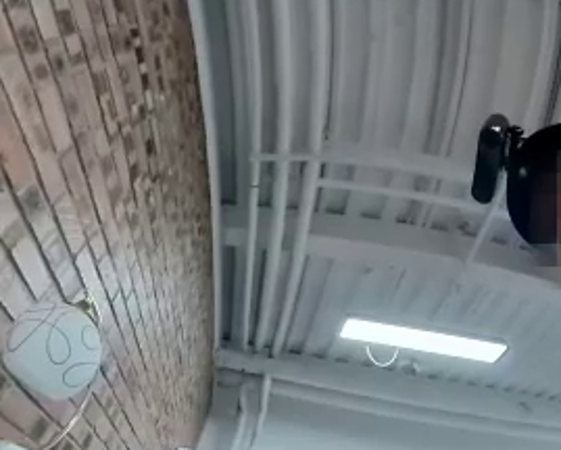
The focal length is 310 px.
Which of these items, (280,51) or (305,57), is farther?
(305,57)

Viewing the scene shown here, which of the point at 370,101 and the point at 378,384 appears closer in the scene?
the point at 370,101

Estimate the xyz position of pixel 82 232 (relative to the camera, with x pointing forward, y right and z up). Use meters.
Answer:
(0.528, -0.367, 0.003)

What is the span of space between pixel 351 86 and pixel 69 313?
2.030 metres

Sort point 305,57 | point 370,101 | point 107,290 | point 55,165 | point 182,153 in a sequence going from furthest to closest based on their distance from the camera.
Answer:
point 370,101, point 305,57, point 182,153, point 107,290, point 55,165

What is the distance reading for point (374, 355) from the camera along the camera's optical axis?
3.190 m

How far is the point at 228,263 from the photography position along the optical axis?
2.488m

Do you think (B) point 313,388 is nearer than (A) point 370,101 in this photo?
No

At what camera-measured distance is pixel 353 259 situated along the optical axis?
7.731 feet

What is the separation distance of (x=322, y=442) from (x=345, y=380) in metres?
0.669

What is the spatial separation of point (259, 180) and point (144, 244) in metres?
1.089

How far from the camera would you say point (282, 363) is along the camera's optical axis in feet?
9.329

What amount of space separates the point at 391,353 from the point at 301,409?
1051 mm

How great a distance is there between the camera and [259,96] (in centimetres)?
157.1

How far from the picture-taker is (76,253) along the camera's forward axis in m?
0.508

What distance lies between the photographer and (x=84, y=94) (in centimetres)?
52.9

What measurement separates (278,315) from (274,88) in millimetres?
1601

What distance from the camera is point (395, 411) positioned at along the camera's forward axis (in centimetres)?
309.9

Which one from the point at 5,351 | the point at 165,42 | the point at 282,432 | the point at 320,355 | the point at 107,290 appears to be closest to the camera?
the point at 5,351

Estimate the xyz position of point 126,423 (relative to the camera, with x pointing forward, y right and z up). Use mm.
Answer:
(780, -440, -630)

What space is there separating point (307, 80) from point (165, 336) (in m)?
1.428

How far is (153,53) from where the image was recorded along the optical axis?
34.19 inches

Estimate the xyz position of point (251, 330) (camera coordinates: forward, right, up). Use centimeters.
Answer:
(260.9, -20.3, -86.4)
